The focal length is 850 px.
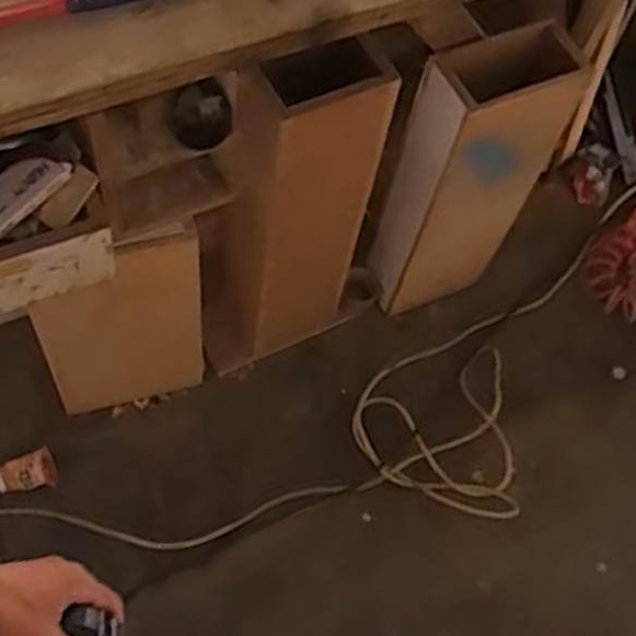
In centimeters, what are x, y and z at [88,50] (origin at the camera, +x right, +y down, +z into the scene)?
(-24.2, -28.0, 87.0)

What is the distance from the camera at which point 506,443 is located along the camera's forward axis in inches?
58.34

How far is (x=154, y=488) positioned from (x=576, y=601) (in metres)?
0.726

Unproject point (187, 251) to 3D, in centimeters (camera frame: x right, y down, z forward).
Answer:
(-18.9, -9.6, 120.7)

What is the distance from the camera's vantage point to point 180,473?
1.481m

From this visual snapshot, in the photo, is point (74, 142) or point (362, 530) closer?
point (74, 142)

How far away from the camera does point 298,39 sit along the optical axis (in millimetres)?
911

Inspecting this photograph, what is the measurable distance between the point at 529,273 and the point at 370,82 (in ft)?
2.613

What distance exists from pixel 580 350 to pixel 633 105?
59.5cm

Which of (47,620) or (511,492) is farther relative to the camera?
(511,492)

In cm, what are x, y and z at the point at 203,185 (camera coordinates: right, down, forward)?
(-15.3, -17.5, 110.8)

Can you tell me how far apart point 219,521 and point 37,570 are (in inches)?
34.27

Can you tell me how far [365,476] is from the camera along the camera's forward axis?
1479mm

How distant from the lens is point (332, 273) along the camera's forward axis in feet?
4.708

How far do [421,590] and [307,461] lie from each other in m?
0.282

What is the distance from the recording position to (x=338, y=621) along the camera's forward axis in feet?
4.585

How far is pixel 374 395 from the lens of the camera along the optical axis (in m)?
1.538

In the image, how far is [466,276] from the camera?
64.01 inches

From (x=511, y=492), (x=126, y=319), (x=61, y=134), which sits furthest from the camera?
(x=511, y=492)

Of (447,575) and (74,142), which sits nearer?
(74,142)

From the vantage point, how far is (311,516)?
1.448 metres

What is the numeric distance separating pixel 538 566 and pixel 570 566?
0.057m

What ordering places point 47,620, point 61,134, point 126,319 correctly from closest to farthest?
point 47,620
point 61,134
point 126,319
